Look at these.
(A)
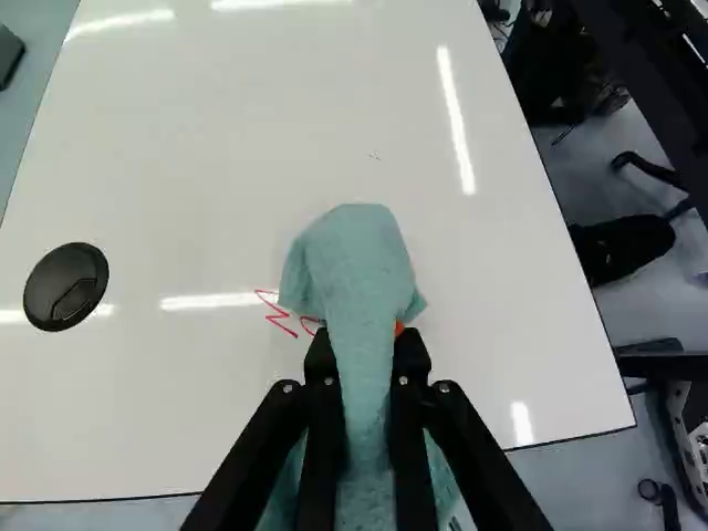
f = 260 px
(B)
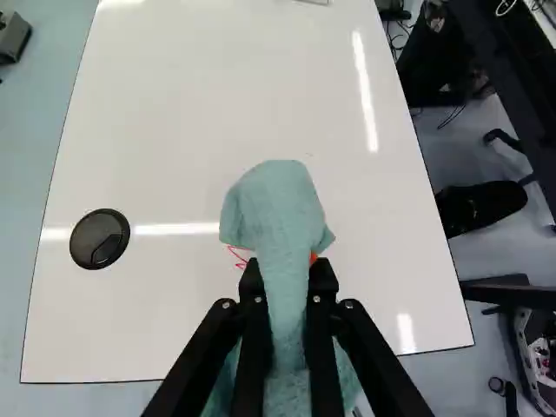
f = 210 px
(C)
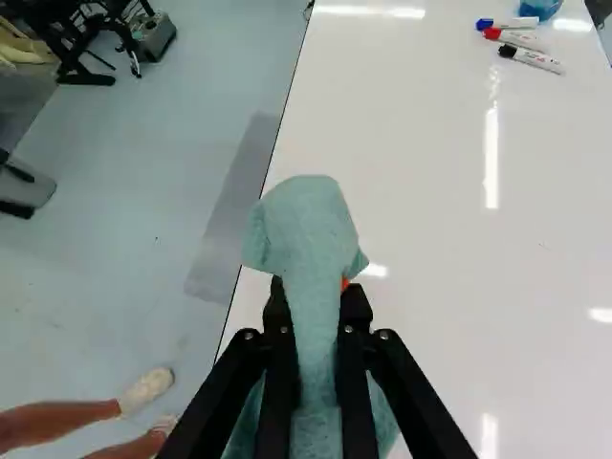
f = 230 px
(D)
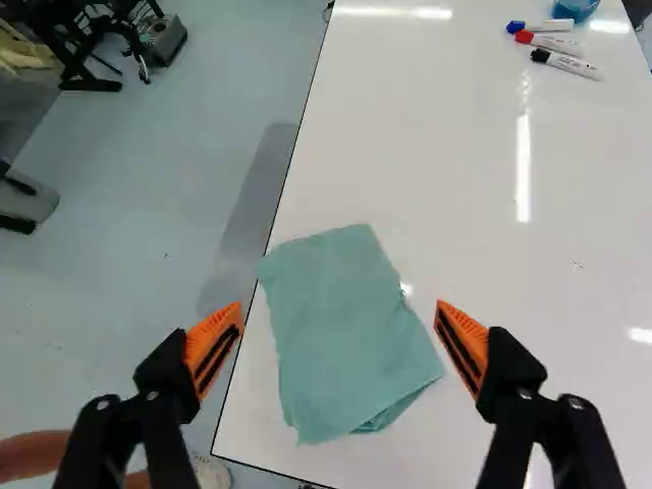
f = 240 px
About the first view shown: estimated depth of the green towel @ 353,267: 17.4 cm
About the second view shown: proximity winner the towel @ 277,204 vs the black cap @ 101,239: the towel
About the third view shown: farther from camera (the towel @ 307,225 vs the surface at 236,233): the surface at 236,233
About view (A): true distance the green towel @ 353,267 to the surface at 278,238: 11.0 cm
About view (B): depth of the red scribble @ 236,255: 27.9 cm
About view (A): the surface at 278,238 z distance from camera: 25.0 cm
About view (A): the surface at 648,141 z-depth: 125.6 cm
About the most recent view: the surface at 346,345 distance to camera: 27.9 cm
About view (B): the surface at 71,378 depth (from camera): 23.2 cm
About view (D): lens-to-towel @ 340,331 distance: 28.5 cm
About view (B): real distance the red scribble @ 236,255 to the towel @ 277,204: 13.7 cm
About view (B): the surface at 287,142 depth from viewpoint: 33.4 cm
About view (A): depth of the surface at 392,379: 13.0 cm
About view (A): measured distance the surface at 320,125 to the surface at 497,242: 22.7 cm
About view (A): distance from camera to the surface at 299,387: 13.0 cm
